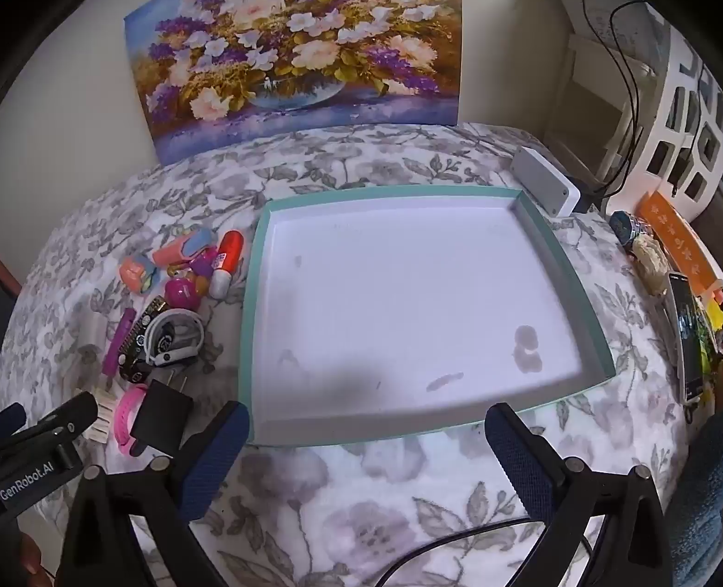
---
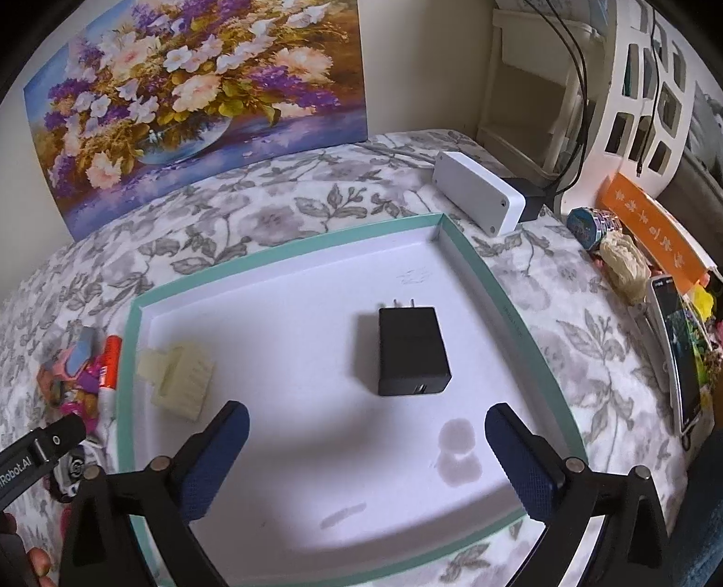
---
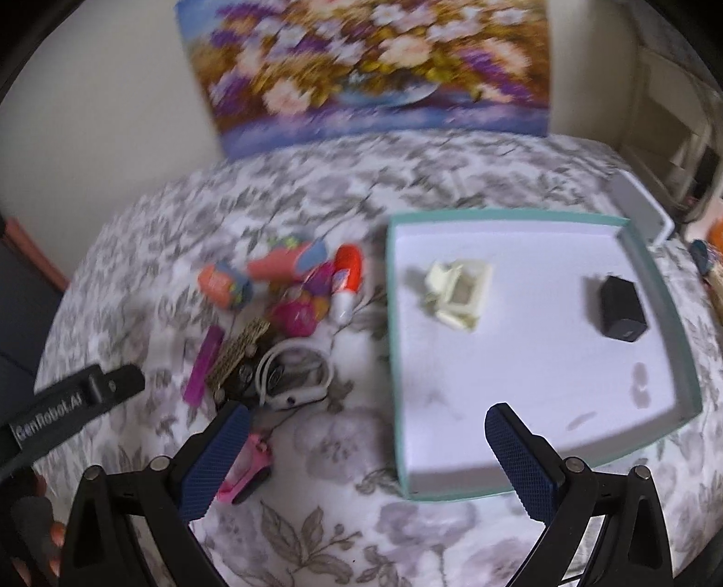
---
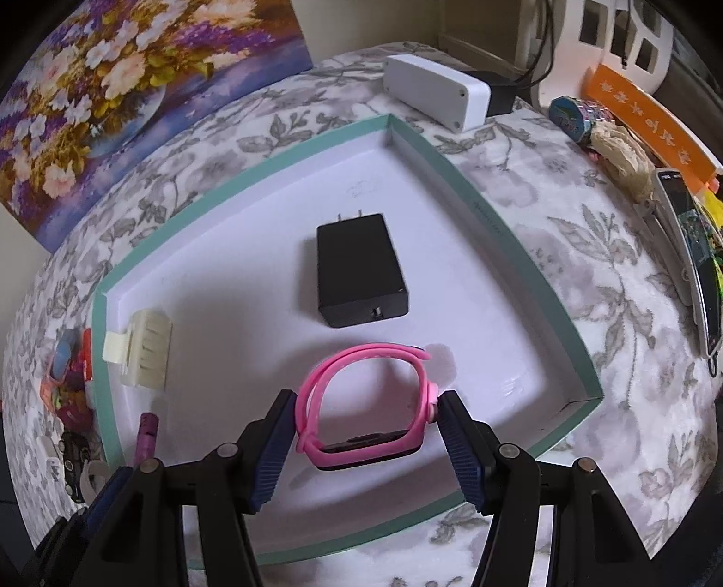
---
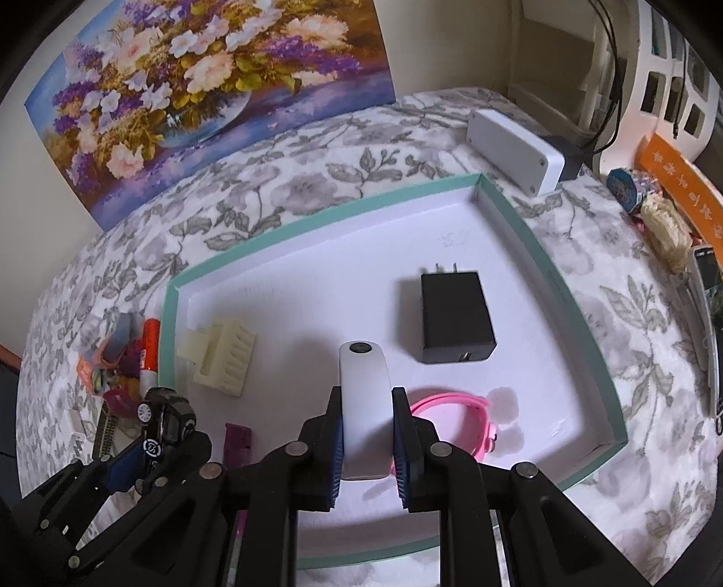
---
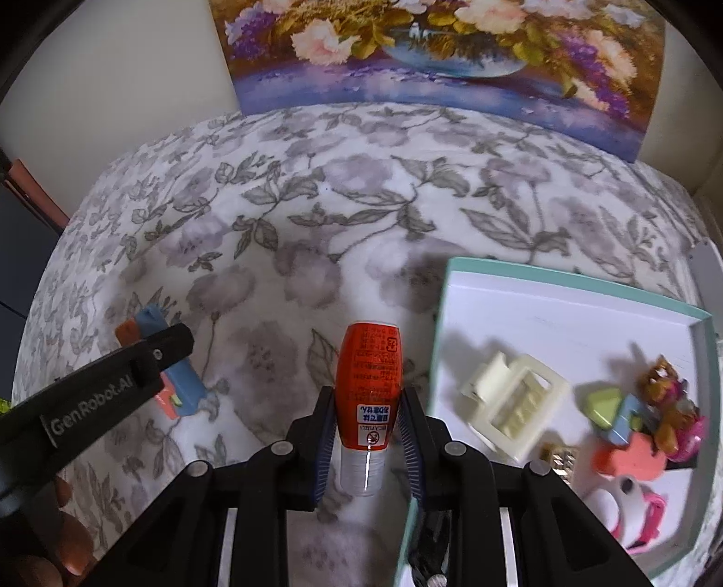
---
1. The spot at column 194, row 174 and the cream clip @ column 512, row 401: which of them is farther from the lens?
The spot at column 194, row 174 is the farther one.
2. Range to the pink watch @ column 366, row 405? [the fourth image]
135 millimeters, roughly.
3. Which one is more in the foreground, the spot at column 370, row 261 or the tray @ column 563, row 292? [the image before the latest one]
I'd say the tray @ column 563, row 292.
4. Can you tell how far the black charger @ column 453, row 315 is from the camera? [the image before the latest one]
Roughly 154 millimeters.
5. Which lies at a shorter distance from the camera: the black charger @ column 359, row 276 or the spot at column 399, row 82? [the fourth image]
The black charger @ column 359, row 276 is closest.
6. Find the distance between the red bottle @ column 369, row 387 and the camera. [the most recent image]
Depth: 104 millimeters.
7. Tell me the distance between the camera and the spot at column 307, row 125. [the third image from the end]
241 millimeters from the camera.
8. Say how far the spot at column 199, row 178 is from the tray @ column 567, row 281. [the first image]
roughly 525 millimeters
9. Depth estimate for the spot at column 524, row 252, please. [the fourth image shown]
It's 129 millimeters away.
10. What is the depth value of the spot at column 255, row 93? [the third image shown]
It's about 375 millimeters away.
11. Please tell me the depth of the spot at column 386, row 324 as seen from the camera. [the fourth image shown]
Maybe 151 millimeters.
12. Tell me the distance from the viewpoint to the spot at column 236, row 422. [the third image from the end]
Maybe 140 millimeters.
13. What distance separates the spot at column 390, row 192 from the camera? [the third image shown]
The camera is 323 millimeters from the spot at column 390, row 192.
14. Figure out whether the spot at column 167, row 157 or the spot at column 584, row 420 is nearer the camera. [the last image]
Going with the spot at column 584, row 420.
